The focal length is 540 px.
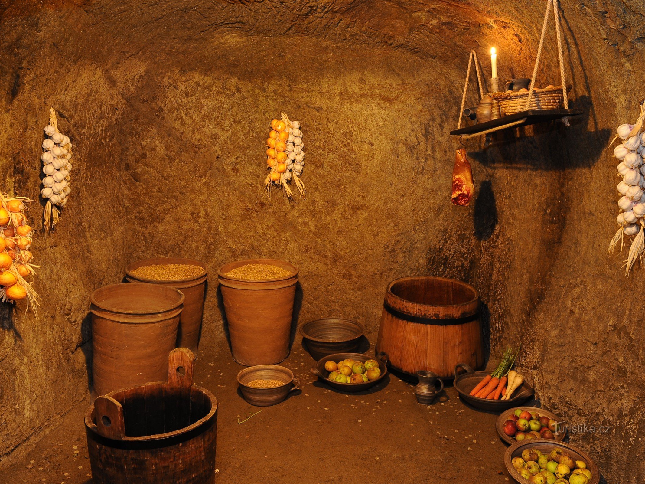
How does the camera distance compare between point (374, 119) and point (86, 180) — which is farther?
point (374, 119)

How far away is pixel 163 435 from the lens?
2205 mm

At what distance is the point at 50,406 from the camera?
3.30 meters

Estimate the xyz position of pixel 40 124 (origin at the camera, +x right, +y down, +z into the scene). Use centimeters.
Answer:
(-168, -70, 318)

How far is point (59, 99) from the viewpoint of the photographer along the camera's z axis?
333 cm

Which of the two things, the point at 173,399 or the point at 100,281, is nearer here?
the point at 173,399

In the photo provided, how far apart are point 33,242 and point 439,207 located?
310 cm

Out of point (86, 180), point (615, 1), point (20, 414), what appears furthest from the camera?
point (86, 180)

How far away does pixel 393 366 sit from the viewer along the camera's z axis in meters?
4.00

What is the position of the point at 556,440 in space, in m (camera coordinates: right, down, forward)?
(1.28, 1.08, 2.95)

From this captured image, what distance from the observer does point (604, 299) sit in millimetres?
2998

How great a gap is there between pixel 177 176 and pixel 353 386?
2.29 m

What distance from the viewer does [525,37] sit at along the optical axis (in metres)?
3.19

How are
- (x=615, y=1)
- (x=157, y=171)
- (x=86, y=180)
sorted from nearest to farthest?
(x=615, y=1), (x=86, y=180), (x=157, y=171)

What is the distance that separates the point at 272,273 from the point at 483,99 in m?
2.08

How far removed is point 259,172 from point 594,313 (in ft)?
9.37

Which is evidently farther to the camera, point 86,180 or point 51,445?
point 86,180

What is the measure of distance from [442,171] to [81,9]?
296cm

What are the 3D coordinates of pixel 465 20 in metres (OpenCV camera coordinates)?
(0.91, -1.41, 3.44)

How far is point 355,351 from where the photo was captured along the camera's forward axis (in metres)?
4.58

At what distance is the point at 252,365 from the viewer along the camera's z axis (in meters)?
4.31

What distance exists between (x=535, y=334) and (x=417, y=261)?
1.34m

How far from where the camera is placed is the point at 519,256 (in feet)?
12.8
